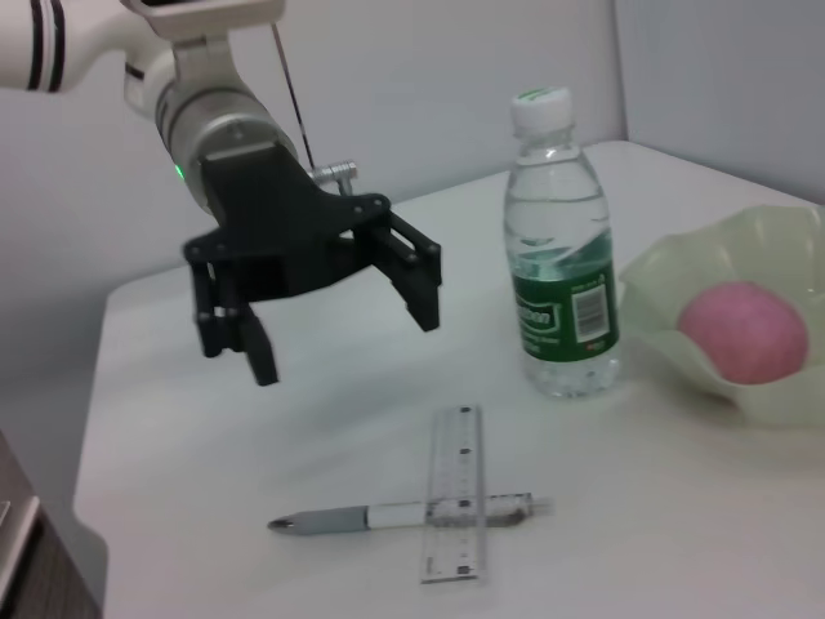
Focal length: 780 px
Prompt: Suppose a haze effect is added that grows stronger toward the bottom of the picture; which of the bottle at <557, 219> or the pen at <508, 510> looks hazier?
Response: the pen

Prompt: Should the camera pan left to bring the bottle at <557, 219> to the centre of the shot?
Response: no

